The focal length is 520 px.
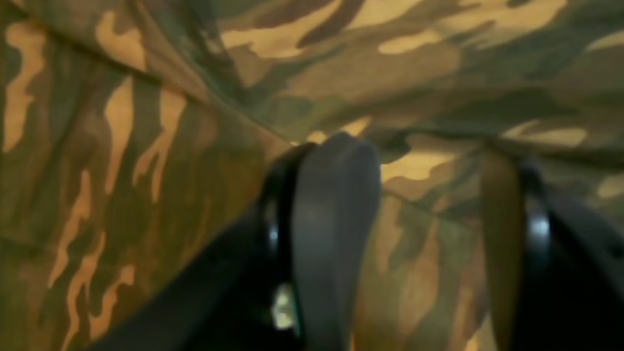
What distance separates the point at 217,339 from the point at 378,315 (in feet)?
0.472

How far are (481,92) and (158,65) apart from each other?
13.5 centimetres

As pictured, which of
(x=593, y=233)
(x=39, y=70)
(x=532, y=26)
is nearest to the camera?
(x=593, y=233)

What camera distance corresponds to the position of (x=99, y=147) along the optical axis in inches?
9.91

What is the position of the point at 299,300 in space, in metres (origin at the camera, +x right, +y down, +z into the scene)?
(-0.002, 0.020, 0.087)

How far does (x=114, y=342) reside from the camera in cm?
6.9

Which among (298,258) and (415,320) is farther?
(415,320)

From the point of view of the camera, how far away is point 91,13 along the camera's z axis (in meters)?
0.244

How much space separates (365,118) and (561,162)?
7.6 cm

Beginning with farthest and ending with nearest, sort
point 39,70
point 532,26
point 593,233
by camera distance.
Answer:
point 39,70 > point 532,26 > point 593,233

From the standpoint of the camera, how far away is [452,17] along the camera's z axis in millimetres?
190

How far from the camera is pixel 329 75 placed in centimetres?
20.8

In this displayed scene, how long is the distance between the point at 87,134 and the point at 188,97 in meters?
0.053

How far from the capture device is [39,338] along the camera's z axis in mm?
273

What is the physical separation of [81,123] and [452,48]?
0.166 metres

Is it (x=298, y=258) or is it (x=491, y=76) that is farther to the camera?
(x=491, y=76)

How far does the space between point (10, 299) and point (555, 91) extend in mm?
265

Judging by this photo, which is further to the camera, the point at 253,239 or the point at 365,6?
the point at 365,6

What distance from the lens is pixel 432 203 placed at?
0.196 metres

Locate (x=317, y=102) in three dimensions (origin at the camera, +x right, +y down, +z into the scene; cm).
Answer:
(0.3, -2.9, 21.1)

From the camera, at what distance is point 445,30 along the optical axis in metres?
0.191

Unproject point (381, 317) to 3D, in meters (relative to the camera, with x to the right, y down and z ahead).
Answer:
(0.028, 0.057, 0.207)

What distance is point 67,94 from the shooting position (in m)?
0.256
